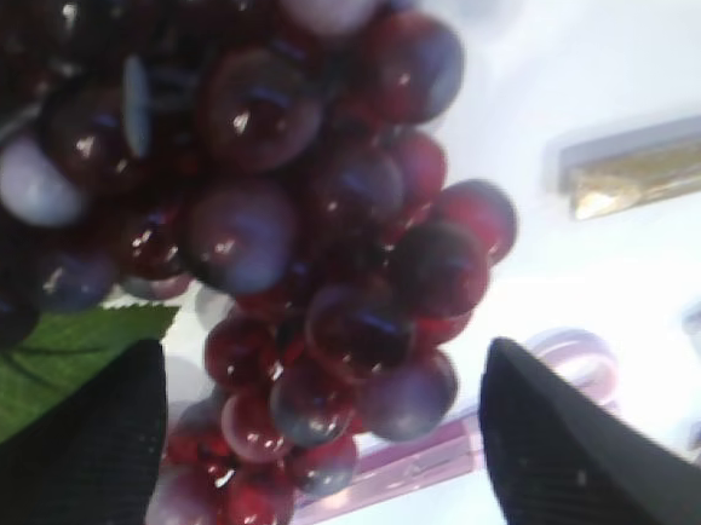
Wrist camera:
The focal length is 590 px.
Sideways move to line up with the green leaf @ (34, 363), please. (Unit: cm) Should be 6.2 centimeters left.
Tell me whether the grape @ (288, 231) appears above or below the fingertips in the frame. In the frame, the grape @ (288, 231) is above the fingertips.
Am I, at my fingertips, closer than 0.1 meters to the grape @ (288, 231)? Yes
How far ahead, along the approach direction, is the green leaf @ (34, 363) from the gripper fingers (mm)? I'd say 8 millimeters.
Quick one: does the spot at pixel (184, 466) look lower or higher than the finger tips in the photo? The spot at pixel (184, 466) is lower in the photo.
